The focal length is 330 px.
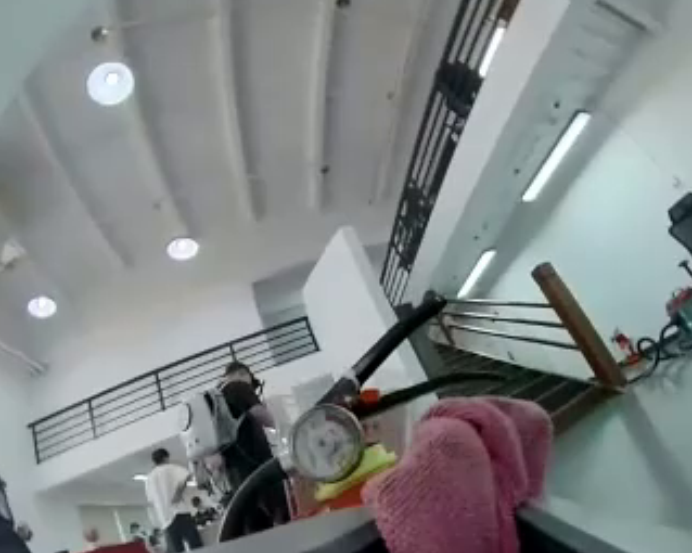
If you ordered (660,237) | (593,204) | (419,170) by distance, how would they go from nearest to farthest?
(660,237)
(593,204)
(419,170)

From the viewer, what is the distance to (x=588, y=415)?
1.711 m

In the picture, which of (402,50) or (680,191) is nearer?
(680,191)

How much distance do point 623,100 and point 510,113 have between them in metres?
1.333

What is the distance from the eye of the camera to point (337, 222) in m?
7.895

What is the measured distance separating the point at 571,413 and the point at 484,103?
2751 millimetres

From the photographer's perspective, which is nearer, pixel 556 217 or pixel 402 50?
pixel 556 217

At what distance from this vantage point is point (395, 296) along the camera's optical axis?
6321mm

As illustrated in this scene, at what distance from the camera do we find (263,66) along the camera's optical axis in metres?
5.337

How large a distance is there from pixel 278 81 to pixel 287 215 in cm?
303.8

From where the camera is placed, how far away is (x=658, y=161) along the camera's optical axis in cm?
213.7

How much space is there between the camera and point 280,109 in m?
6.036

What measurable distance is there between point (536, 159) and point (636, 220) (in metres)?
1.313

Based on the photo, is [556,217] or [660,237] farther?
[556,217]

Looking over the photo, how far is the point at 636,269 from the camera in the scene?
8.290 ft

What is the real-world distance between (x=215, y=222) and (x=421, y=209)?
4731 mm

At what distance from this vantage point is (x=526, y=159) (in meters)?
3.214

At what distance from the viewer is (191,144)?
231.73 inches

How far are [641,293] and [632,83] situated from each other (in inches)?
86.46

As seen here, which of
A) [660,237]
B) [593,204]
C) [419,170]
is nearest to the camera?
[660,237]

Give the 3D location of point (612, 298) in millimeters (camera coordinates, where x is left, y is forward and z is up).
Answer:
(-2941, 2861, -127)

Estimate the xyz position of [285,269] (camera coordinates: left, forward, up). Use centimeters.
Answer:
(127.9, 728.4, 14.6)

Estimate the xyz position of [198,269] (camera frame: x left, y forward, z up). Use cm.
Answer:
(311.3, 720.7, 19.7)
